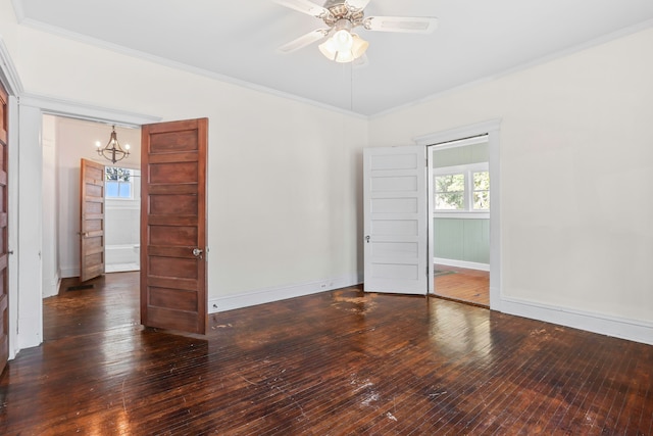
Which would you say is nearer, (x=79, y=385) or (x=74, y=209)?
(x=79, y=385)

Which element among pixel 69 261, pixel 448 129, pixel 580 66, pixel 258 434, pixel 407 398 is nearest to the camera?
pixel 258 434

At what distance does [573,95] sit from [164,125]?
431cm

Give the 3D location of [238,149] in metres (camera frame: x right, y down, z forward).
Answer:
(-1.14, -0.88, 4.06)

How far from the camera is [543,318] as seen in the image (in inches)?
139

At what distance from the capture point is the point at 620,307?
10.0 ft

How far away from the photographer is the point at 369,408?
198 cm

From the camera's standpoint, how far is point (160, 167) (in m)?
3.33

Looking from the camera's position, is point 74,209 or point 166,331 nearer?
point 166,331

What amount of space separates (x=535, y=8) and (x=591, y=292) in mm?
2755

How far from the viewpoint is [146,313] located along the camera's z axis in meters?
3.40

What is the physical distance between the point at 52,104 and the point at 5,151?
0.64m

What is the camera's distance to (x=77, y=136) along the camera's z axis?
6035mm

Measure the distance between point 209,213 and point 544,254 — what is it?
12.8ft

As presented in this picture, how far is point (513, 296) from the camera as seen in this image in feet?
12.4

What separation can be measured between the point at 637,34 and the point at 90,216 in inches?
316

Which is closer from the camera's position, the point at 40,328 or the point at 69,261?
the point at 40,328

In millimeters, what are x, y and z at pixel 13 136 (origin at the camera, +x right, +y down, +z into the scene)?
(-2683, -700, 2705)

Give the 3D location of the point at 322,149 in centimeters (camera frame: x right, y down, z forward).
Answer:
(-6, -108, 497)

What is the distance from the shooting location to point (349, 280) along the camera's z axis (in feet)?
17.5

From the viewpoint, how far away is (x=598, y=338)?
3.05m

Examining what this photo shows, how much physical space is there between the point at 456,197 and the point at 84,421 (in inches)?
284

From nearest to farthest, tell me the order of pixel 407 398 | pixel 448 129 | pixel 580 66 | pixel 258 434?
pixel 258 434 → pixel 407 398 → pixel 580 66 → pixel 448 129
